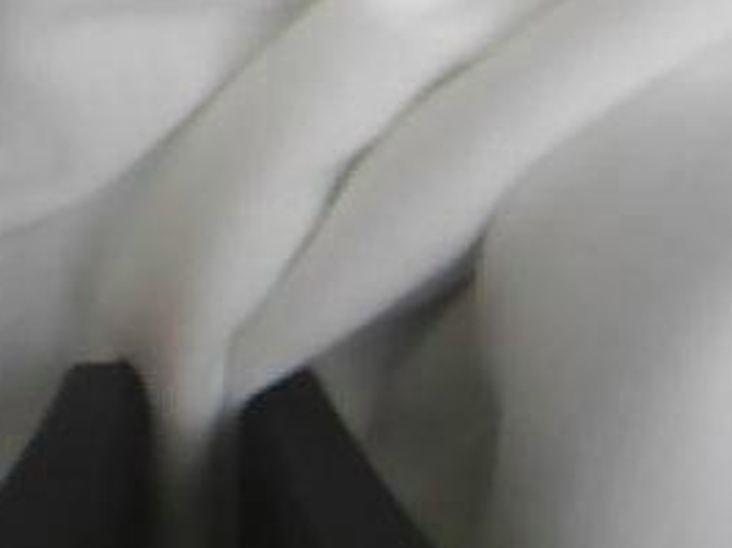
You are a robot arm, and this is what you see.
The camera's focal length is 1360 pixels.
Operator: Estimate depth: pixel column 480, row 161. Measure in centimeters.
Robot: about 11.5 cm
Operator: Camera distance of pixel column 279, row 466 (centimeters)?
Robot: about 10.1 cm
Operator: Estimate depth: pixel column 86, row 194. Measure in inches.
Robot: about 4.5 in
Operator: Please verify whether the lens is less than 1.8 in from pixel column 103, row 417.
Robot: no
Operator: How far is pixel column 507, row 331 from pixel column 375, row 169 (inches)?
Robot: about 0.7 in
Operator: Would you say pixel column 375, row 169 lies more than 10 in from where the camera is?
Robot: no
